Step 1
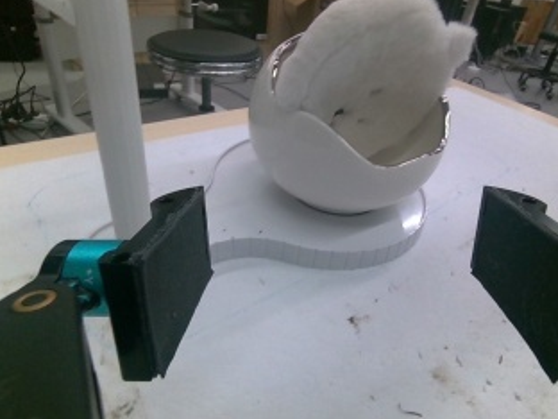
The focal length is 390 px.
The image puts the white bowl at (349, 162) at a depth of 22 cm.
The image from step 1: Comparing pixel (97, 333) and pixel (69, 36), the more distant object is pixel (69, 36).
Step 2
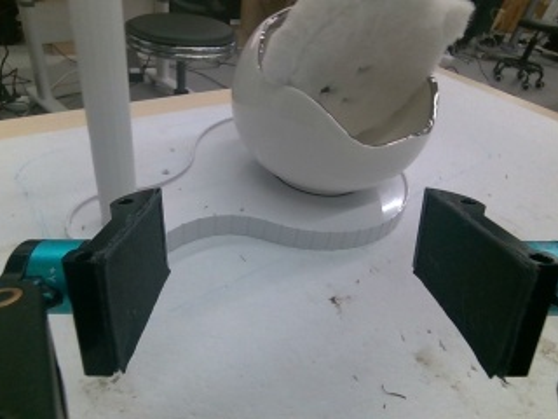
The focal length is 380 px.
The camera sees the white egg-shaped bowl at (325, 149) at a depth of 22 cm.
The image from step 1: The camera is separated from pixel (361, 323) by 22 cm.
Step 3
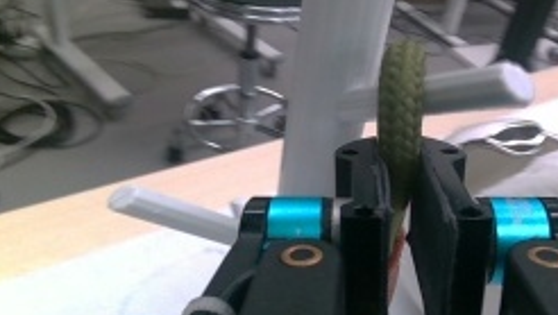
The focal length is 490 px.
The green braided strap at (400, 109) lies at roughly 11 cm from the camera.
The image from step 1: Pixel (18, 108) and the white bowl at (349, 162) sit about 190 cm from each other.
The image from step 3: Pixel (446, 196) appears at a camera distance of 9 cm.
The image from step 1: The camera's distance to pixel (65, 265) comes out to 8 cm.
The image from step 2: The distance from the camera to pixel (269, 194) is 26 cm.
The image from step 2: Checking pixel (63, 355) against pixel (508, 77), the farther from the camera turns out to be pixel (508, 77).
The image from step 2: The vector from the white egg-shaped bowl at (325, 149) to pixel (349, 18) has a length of 7 cm.
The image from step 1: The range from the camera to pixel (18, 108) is 169 cm.
